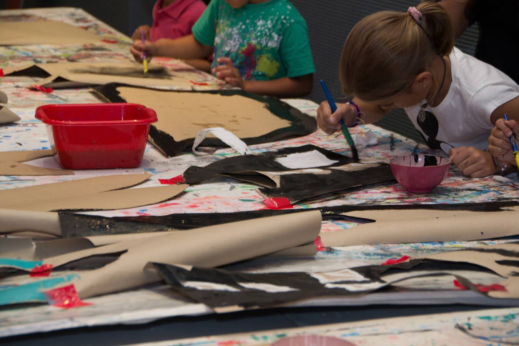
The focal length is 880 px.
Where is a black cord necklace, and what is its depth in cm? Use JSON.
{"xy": [425, 103], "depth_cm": 237.1}
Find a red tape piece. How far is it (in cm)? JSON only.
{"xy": [481, 286], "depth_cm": 152.2}
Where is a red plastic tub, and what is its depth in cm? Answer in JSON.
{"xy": [97, 133], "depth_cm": 201.0}
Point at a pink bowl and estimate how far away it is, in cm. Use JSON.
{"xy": [419, 172], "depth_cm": 192.9}
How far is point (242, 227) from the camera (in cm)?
157.7
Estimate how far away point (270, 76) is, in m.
3.274
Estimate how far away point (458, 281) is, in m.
1.536
